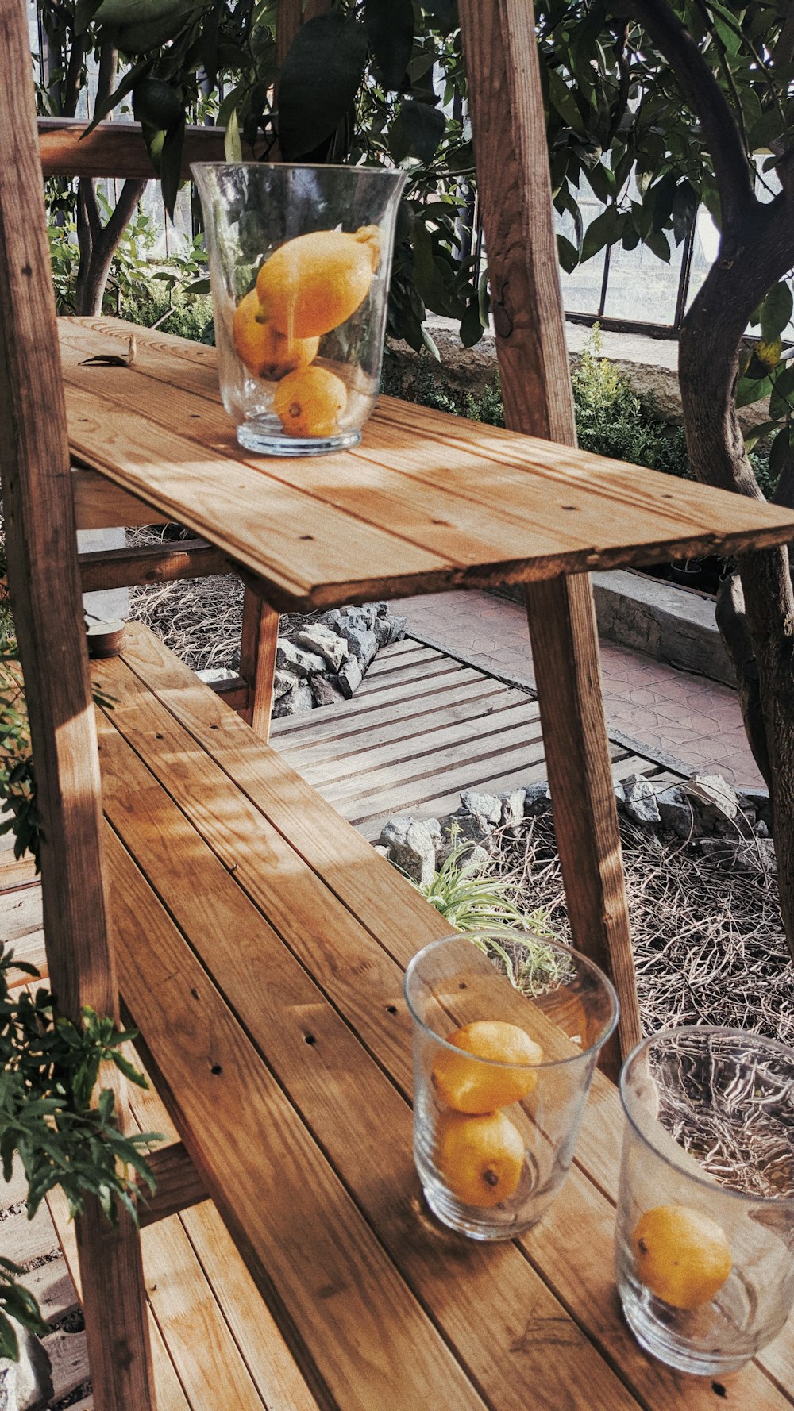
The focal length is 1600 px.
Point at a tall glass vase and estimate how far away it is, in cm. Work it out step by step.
Pixel: (300, 298)
Endpoints: (297, 168), (300, 453)
Size in pixels = √((300 - 297)² + (453 - 168)²) = 285 px
Real size ≈ 22.9 cm
Depth = focal length × real size / size in pixels = 1600 × 22.9 / 285 = 128.6 cm
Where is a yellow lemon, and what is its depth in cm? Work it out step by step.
Pixel: (318, 279)
Endpoints: (267, 317), (377, 237)
Size in pixels = √((377 - 267)² + (317 - 237)²) = 136 px
Real size ≈ 10.8 cm
Depth = focal length × real size / size in pixels = 1600 × 10.8 / 136 = 127.1 cm
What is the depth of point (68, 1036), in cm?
134.9
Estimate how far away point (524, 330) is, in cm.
149.8
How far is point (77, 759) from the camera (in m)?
1.325
